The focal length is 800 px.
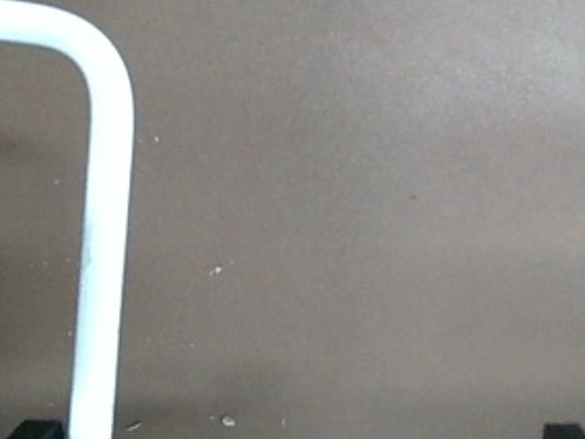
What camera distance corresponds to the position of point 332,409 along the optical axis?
29.8 cm

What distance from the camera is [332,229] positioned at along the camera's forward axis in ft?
0.96

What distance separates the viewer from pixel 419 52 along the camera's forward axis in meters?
0.29

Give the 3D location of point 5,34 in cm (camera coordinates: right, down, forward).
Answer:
(-5.0, -3.3, 14.3)

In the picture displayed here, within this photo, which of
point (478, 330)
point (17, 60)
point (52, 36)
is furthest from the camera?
point (478, 330)

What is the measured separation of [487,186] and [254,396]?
0.12m

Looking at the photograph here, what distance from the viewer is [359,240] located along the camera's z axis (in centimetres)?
29.5

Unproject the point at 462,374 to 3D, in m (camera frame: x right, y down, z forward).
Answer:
(0.065, 0.058, 0.302)

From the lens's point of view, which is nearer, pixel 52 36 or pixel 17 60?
pixel 52 36

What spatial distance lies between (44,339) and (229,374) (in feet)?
0.21

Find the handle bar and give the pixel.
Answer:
(108, 277)

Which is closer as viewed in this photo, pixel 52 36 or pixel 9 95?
pixel 52 36

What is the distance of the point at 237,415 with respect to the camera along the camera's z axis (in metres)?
0.29

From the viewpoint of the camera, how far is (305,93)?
28.9 centimetres

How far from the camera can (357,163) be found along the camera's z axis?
0.960ft

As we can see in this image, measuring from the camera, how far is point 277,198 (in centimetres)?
29.1

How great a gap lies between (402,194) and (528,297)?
0.209ft

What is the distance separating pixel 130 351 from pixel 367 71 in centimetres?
13.1
